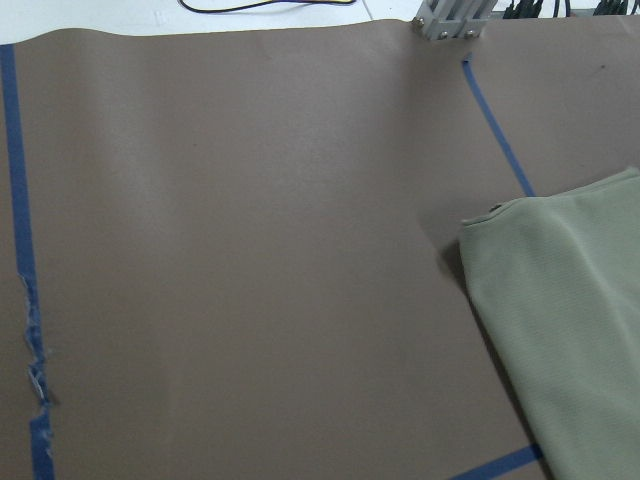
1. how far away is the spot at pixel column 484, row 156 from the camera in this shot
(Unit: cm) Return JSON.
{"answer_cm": 42.5}
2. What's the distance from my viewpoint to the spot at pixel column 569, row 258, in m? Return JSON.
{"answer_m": 0.395}
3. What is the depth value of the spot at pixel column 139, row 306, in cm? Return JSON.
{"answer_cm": 30.0}
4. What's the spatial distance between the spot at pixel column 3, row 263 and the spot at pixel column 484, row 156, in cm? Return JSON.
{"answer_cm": 38.5}
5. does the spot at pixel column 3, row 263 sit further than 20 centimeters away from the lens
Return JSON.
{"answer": true}
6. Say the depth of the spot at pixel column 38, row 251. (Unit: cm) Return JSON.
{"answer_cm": 30.0}
